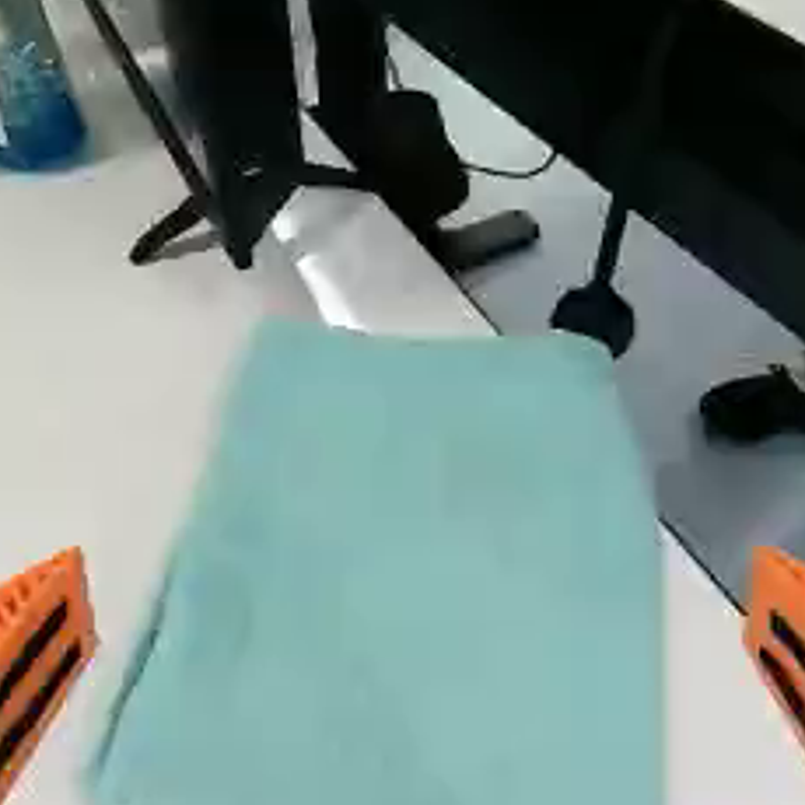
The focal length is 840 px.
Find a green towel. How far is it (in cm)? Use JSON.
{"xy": [400, 649], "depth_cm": 31.4}
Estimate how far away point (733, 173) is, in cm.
43.3
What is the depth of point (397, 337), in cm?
43.9
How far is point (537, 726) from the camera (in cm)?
29.7
